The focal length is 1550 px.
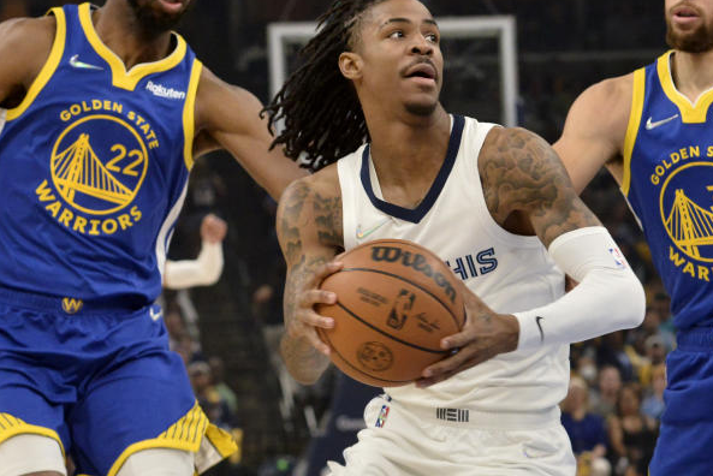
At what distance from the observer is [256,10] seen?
21.1 metres

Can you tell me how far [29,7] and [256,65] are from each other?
349 cm

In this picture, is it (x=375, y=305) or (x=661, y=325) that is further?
(x=661, y=325)

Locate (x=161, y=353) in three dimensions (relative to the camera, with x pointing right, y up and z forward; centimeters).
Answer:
(-57, -34, 455)

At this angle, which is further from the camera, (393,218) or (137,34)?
(137,34)

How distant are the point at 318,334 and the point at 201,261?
18.5 feet

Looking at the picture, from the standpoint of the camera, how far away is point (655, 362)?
13612 millimetres

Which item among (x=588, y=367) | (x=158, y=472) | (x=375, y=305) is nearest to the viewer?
(x=375, y=305)

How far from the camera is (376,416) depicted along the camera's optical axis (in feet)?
13.3

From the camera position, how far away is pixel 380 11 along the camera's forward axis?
13.4 ft

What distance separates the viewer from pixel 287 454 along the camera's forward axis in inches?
559

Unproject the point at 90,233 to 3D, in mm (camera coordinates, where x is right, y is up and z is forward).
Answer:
(-765, 12, 4486)

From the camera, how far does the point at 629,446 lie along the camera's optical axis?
496 inches

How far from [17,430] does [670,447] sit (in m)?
1.83

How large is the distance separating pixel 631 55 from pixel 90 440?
1668cm

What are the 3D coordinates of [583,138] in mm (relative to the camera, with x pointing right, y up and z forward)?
(675, 295, 4587)

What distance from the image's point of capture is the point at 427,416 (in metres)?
3.90

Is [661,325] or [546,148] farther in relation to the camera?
[661,325]

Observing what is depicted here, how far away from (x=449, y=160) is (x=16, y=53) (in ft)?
4.67

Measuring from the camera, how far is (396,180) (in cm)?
400

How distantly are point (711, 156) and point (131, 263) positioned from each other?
5.62ft

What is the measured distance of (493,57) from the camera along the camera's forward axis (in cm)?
1202

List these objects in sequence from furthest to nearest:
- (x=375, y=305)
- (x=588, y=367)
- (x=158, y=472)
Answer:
1. (x=588, y=367)
2. (x=158, y=472)
3. (x=375, y=305)
